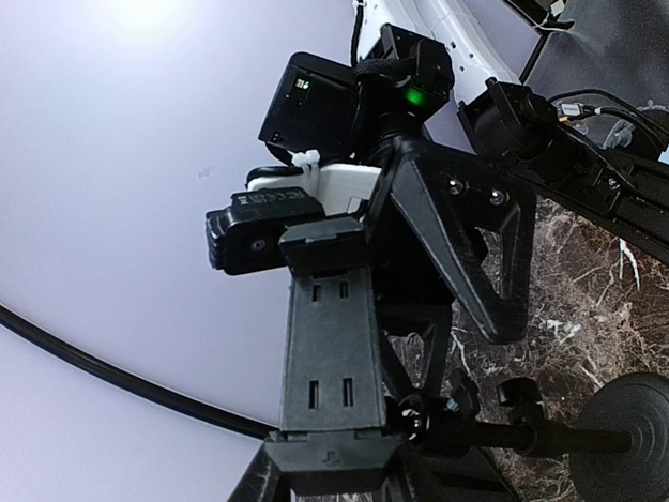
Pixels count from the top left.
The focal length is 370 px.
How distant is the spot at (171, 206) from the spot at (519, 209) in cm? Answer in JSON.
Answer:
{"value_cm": 55.7}
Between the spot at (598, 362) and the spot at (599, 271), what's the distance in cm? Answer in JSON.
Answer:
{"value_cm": 8.9}
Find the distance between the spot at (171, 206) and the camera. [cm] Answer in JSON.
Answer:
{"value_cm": 57.2}
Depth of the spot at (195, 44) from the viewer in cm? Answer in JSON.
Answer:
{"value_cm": 47.0}
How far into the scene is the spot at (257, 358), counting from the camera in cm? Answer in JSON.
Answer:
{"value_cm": 71.3}
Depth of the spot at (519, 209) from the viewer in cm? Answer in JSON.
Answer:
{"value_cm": 14.4}
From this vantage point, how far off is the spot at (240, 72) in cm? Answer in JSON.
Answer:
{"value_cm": 49.7}
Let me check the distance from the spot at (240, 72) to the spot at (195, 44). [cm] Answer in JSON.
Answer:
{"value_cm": 8.6}
